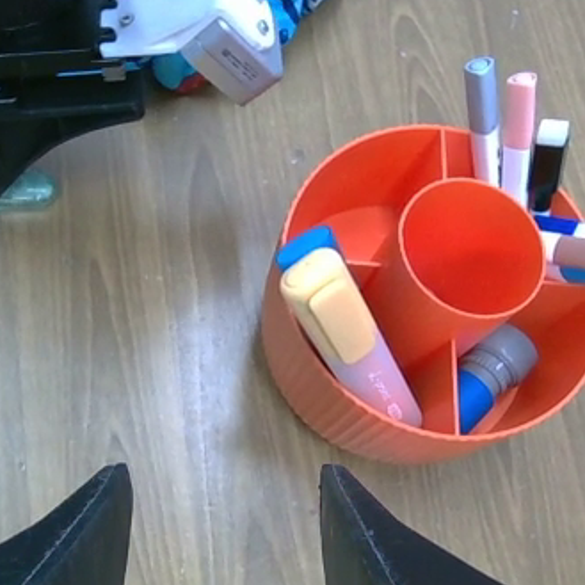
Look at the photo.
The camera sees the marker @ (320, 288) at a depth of 23.5 centimetres.
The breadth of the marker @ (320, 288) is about 2.2 centimetres.
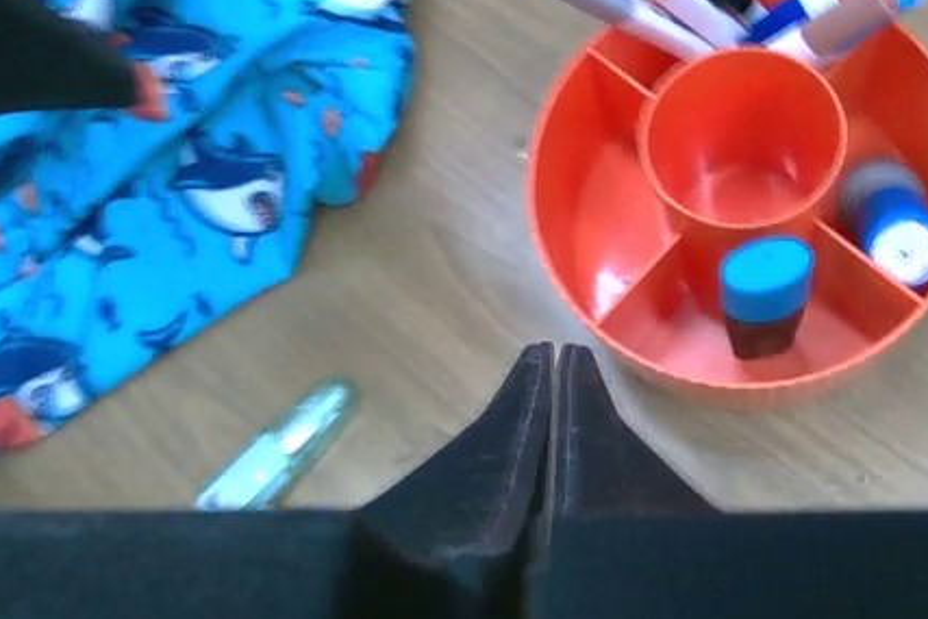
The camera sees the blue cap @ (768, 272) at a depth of 23.4 centimetres.
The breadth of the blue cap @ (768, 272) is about 2.4 centimetres.
